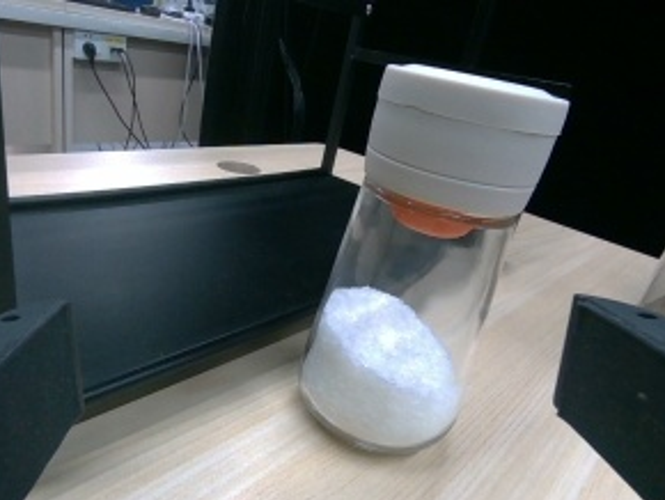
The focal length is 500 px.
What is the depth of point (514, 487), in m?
0.226
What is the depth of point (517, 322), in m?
0.385
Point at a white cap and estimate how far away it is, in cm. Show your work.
Pixel: (464, 131)
Endpoints: (374, 118), (543, 161)
Size in the image = √((543 − 374)² + (161 − 118)²) = 174 px
Physical size ≈ 6.1 cm
Depth = focal length × physical size / size in the image = 500 × 6.1 / 174 = 17.5 cm
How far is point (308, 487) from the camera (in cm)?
20.4
